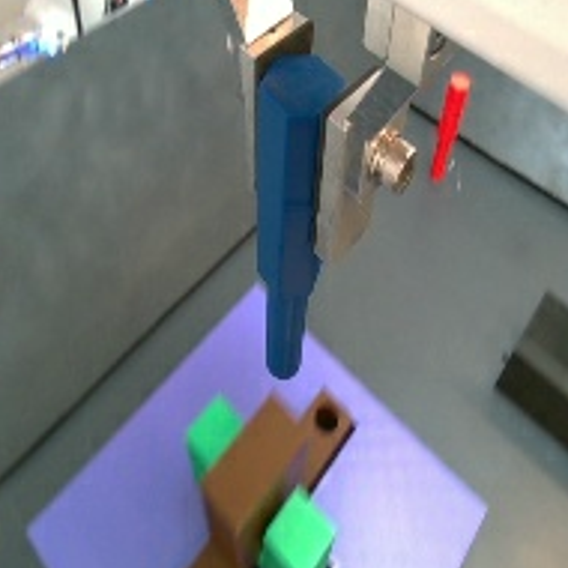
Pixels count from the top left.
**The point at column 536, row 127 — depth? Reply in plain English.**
I'd estimate 58.2 cm.

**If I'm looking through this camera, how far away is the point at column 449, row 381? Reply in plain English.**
About 44.6 cm.

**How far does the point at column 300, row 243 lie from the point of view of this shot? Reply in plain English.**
Close to 14.8 cm.

